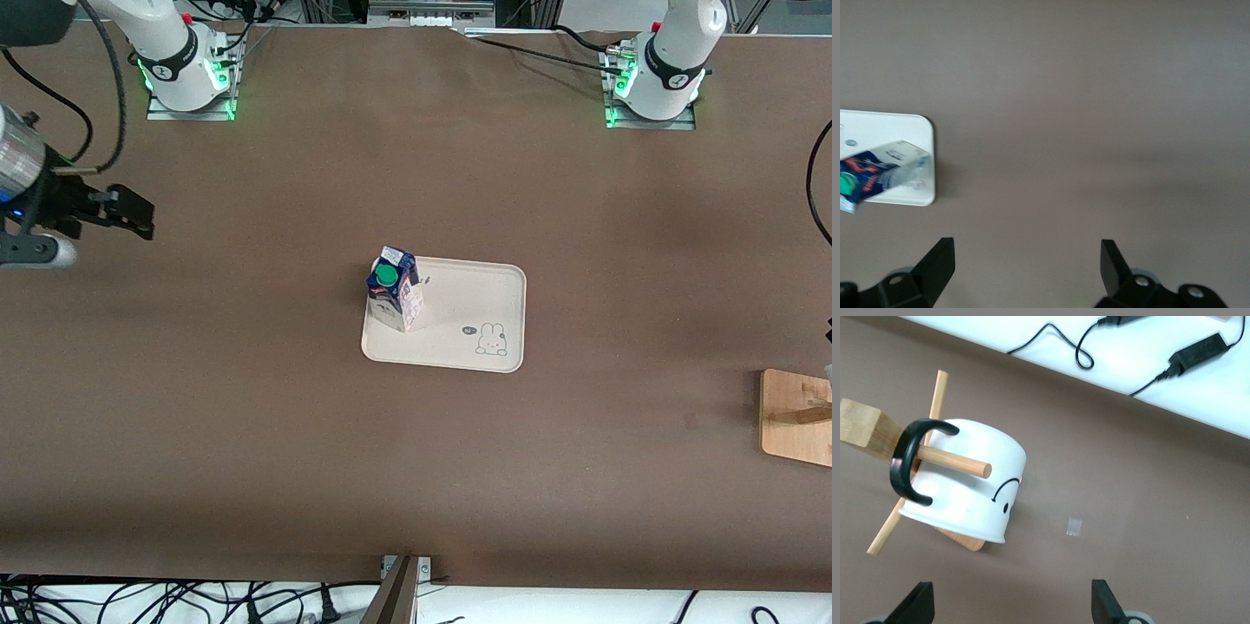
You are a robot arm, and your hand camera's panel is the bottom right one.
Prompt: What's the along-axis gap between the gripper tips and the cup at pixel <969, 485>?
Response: 1.8in along the approach axis.

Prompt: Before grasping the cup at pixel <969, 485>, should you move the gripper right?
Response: No

